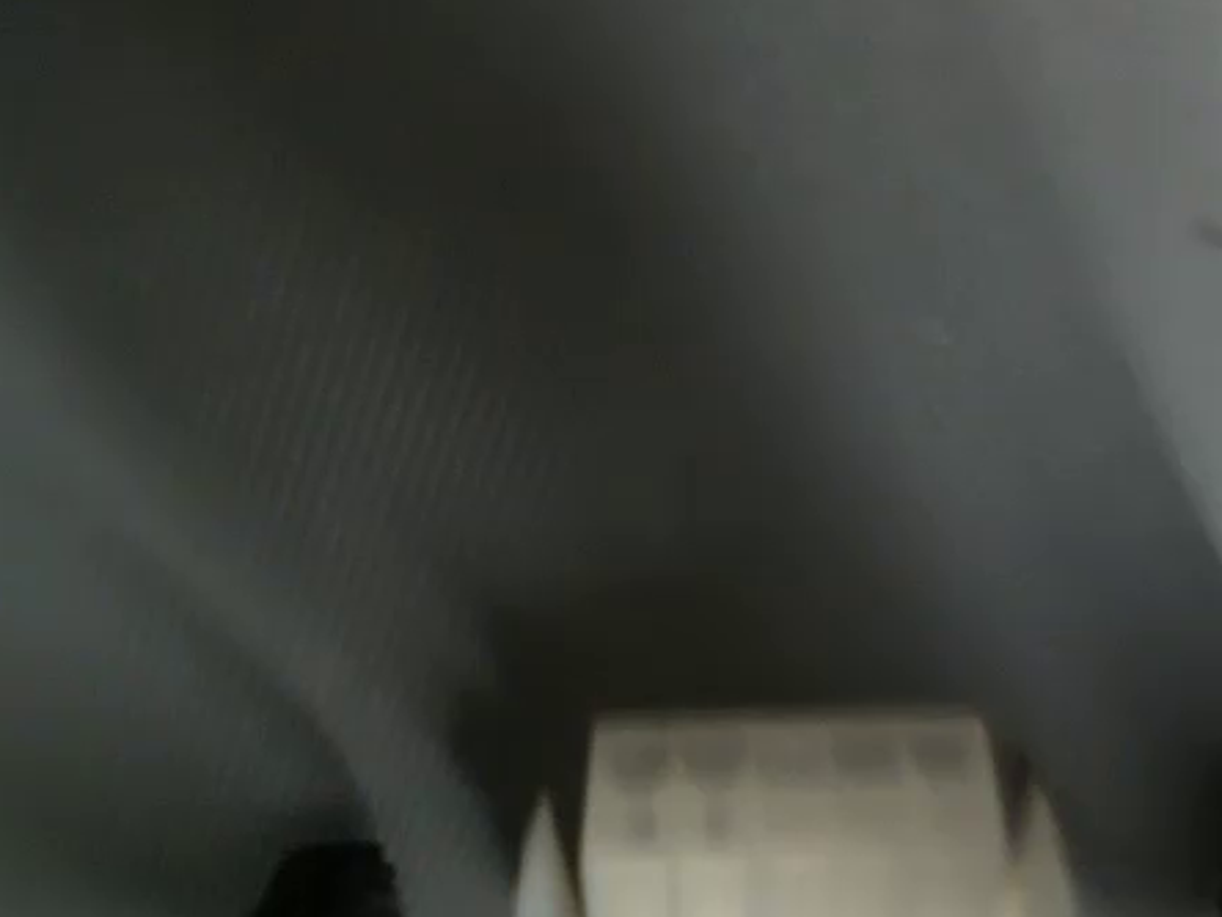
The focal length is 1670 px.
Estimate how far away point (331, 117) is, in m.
0.08
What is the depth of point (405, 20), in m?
0.08
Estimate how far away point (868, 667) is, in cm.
10.0
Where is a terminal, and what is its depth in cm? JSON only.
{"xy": [791, 841], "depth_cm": 9.4}
